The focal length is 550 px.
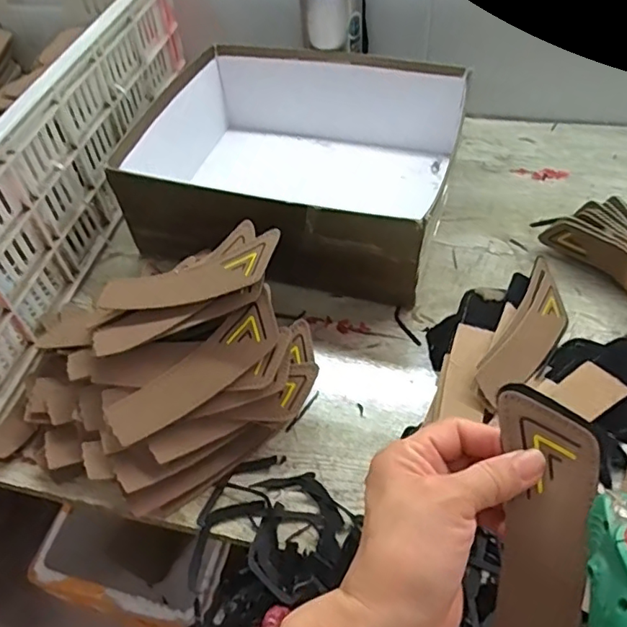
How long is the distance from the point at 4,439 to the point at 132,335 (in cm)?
17.1

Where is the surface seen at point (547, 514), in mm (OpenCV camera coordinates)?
(113, 98, 267)

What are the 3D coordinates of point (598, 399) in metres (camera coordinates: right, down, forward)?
(0.232, 0.070, 0.450)

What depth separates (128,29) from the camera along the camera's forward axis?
64.3 cm

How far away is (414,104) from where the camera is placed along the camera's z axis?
0.699m

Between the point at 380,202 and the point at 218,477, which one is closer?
the point at 218,477

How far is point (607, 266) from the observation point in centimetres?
53.7

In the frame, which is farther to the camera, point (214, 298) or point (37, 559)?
point (37, 559)

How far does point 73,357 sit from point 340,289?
0.851 feet

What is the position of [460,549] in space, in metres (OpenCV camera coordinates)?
(0.064, 0.104, 0.243)

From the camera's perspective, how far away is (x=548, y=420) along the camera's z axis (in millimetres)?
274

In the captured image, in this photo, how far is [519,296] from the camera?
20.00 inches

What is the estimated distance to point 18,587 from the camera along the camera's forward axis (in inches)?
34.88

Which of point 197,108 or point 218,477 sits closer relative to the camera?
point 218,477

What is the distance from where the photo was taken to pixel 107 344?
17.04 inches

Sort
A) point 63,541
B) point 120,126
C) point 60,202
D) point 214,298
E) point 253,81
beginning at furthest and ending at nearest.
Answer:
point 63,541
point 253,81
point 120,126
point 60,202
point 214,298

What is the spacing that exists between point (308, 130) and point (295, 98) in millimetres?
48

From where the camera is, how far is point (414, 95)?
0.692m

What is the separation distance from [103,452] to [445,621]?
0.289 m

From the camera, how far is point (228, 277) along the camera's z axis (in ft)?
1.388

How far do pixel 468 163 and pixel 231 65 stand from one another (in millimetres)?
330

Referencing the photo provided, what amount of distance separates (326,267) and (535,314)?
7.95 inches

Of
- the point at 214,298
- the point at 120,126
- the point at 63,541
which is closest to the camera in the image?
the point at 214,298
